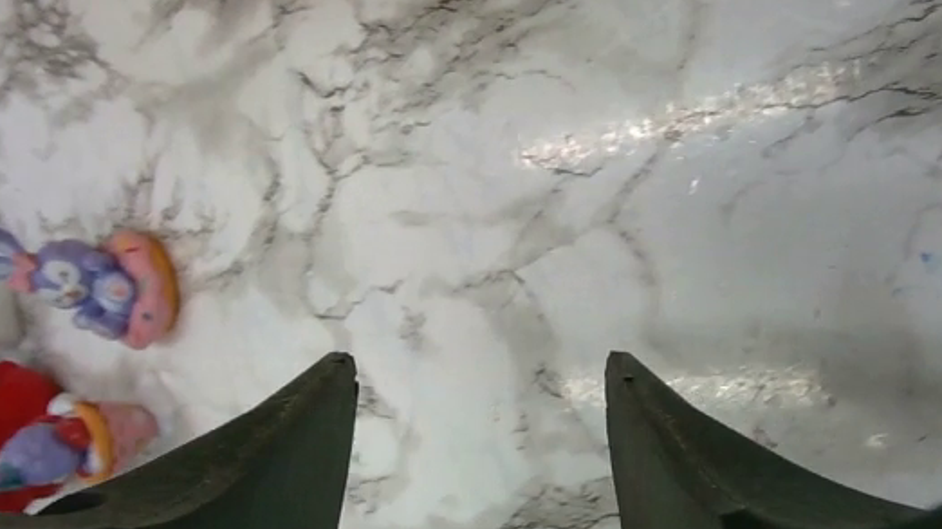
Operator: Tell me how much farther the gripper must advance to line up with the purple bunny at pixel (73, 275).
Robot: about 14.2 cm
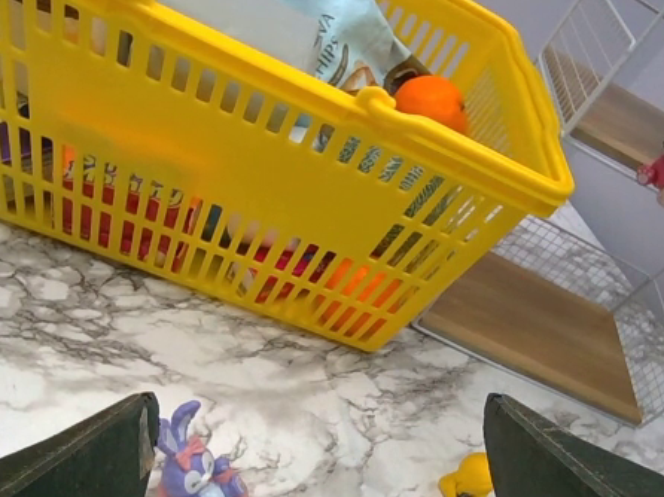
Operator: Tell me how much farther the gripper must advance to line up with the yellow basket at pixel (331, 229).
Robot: about 25.5 cm
